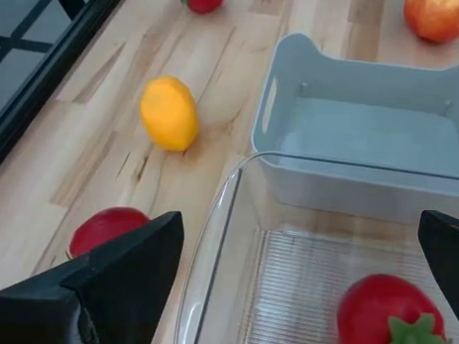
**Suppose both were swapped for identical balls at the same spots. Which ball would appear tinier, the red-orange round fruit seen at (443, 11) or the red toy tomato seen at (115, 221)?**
The red-orange round fruit

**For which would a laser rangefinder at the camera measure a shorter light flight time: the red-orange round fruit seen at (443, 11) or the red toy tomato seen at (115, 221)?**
The red toy tomato

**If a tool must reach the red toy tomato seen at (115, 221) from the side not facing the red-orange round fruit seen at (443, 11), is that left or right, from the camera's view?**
Left

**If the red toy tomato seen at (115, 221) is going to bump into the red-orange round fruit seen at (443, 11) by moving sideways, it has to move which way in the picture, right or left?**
Right

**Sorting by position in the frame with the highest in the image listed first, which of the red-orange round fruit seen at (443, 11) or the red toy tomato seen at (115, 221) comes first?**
The red-orange round fruit

